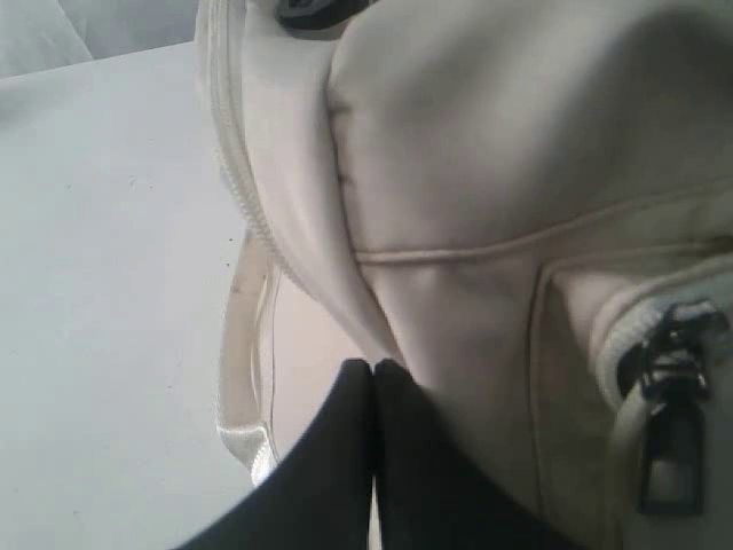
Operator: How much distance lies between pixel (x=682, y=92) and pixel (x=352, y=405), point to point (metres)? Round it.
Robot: Estimated: 0.08 m.
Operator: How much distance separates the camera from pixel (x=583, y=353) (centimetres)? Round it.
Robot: 10 cm or so.
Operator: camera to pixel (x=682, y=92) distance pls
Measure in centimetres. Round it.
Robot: 10 cm from the camera.
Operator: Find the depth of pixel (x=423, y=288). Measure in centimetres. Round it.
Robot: Around 10 cm.
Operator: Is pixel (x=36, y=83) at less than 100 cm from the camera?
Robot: Yes.
